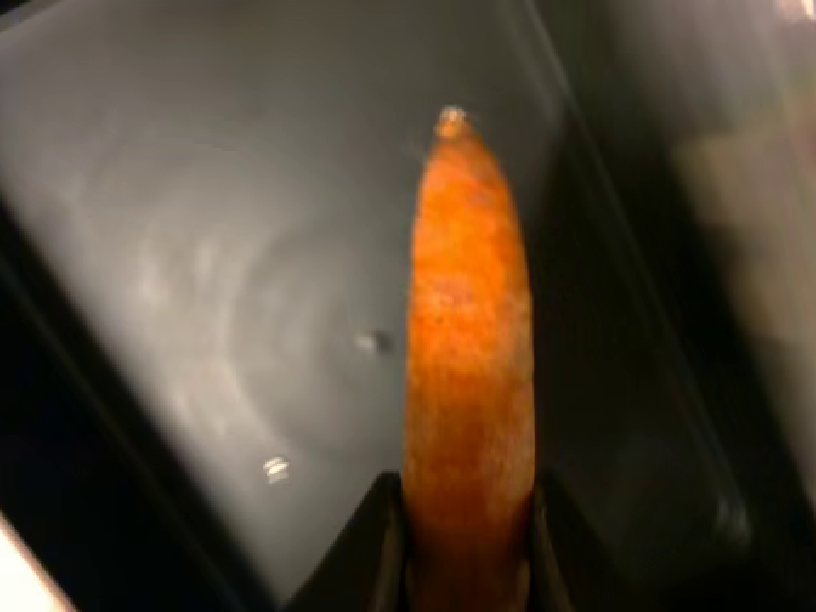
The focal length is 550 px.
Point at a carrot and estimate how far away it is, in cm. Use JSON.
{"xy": [471, 451], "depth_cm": 7.8}
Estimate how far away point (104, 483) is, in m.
0.155
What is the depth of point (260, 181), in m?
0.153
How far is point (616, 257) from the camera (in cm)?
16.5
